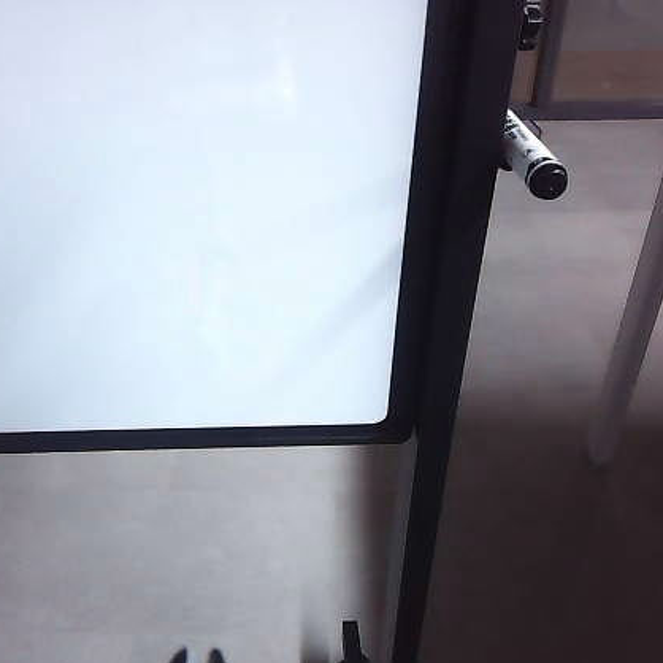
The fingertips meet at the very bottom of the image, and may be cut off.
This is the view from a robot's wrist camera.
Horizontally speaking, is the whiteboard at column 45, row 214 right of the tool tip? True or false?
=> False
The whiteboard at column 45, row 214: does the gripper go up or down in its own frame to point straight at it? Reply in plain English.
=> To aim directly at the whiteboard at column 45, row 214, the end effector must shift, in its own frame, down.
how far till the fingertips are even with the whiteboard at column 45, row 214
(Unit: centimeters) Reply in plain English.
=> The gripper's remaining advance to be level with the whiteboard at column 45, row 214 is 28.8 cm.
